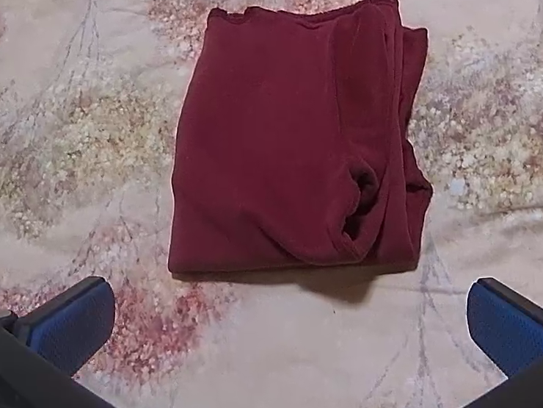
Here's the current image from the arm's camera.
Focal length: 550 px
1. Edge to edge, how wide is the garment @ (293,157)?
20.1 centimeters
